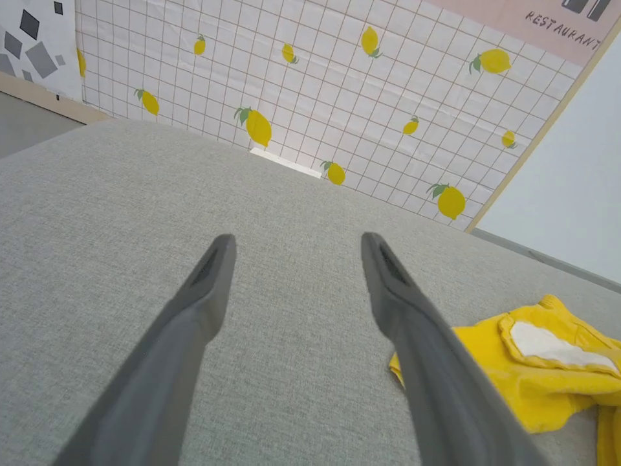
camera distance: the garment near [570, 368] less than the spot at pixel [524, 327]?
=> Yep.
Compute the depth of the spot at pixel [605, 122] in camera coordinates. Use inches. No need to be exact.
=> Looks like 36 inches.
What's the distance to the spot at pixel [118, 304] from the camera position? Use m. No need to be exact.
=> 0.18 meters from the camera.
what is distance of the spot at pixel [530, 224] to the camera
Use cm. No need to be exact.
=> About 112 centimeters.
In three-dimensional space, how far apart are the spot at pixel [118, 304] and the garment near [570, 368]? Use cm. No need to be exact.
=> It's about 30 centimeters.
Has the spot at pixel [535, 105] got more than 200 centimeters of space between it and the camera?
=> Nope.
